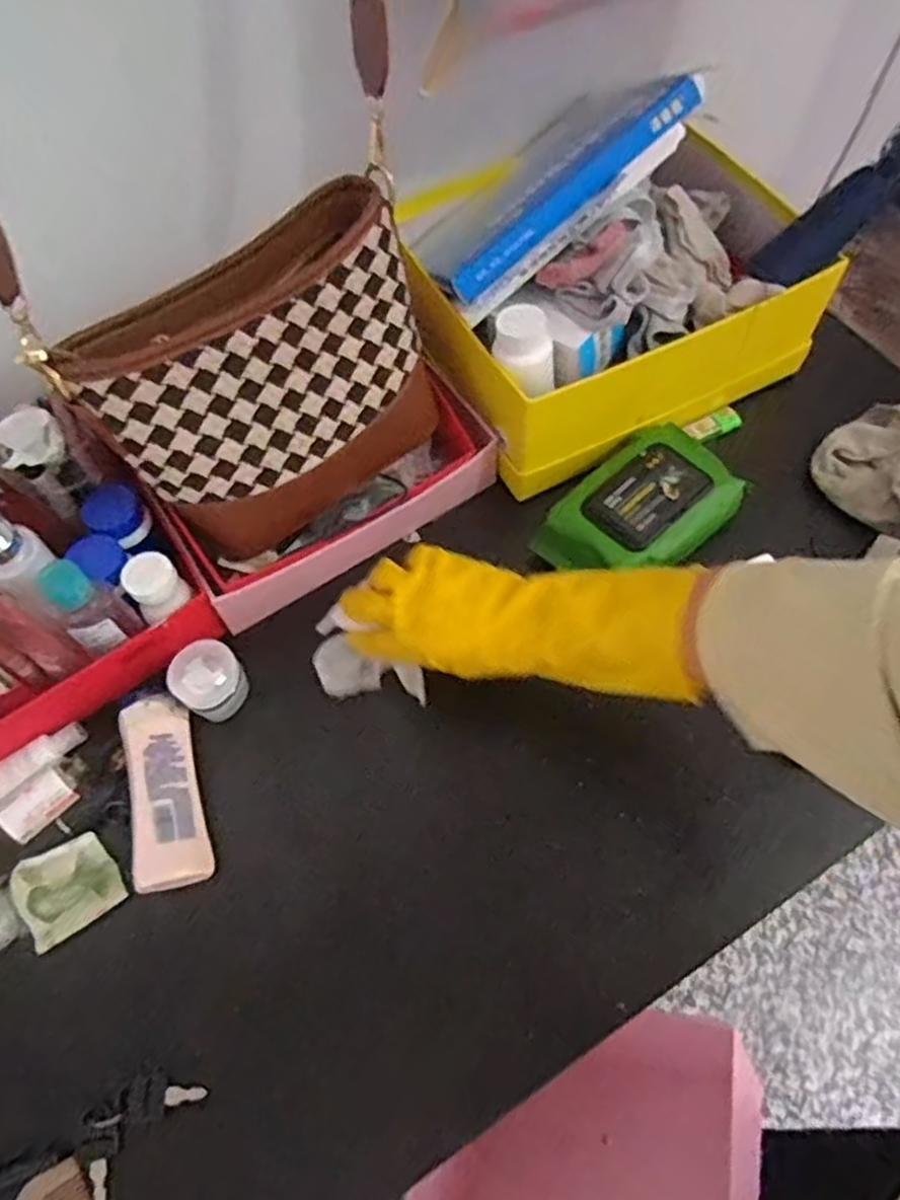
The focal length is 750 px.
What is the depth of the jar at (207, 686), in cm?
54.7
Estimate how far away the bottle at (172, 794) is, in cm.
52.1
